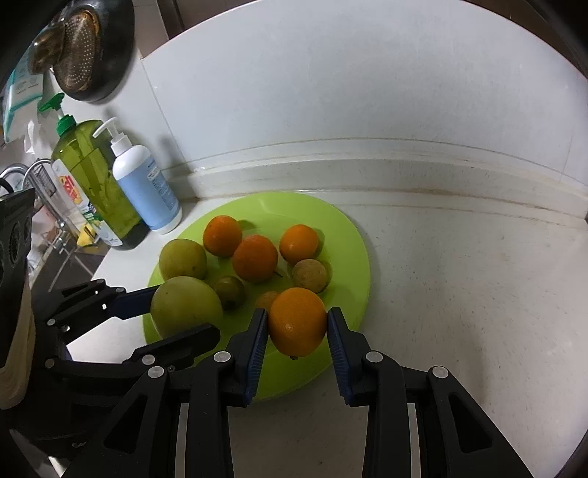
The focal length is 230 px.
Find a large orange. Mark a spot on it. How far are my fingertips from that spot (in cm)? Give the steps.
Where the fingertips would meet: pixel (299, 315), depth ≈ 12.9 cm
Large orange: pixel (254, 261), depth ≈ 17.7 cm
Forward = object depth − fingertip depth = 17.7 − 12.9 = 4.8 cm
Right of the fingertips ≈ -3.5 cm
Down from the fingertips ≈ -3.0 cm
Total distance = √(forward² + right² + down²) = √(4.8² + (-3.5)² + (-3.0)²) = 6.7 cm
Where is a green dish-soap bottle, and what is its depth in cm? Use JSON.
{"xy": [113, 216], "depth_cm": 24.8}
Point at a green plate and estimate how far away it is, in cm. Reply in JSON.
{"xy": [264, 213], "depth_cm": 24.8}
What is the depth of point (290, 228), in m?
0.194
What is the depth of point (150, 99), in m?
0.211
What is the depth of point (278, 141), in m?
0.252
